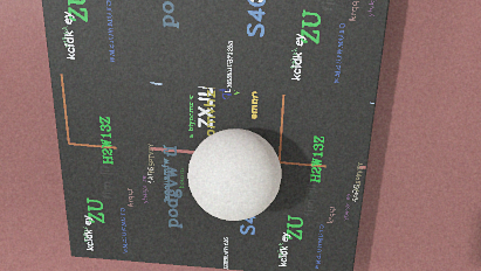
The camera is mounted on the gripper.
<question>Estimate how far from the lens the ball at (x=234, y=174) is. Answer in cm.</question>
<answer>Its depth is about 21.9 cm.</answer>
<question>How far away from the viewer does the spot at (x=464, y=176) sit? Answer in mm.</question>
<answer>264 mm, roughly.</answer>
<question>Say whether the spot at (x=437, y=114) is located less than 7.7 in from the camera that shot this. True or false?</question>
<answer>false</answer>
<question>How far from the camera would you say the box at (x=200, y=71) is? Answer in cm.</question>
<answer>24.8 cm, roughly.</answer>
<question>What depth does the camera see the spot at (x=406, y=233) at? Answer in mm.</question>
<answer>The depth is 282 mm.</answer>
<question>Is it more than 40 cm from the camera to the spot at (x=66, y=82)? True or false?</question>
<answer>false</answer>
